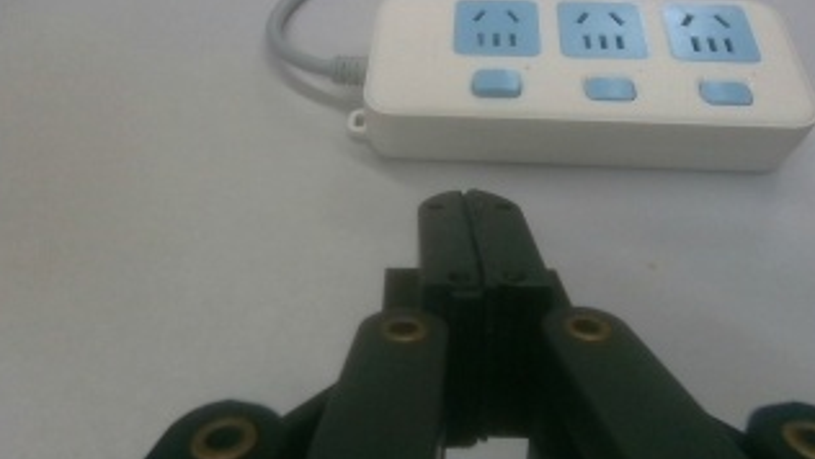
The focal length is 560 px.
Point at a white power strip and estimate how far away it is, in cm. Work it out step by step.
Location: (648, 83)
Edges: (368, 76), (809, 87)
Span in pixels = sqrt((809 - 368)**2 + (87 - 76)**2) = 441 px
Real span ~ 16.4 cm
Depth = focal length * real span / span in pixels = 560 * 16.4 / 441 = 20.8 cm
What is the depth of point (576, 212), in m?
0.214
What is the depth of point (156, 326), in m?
0.195
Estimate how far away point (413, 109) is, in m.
0.206
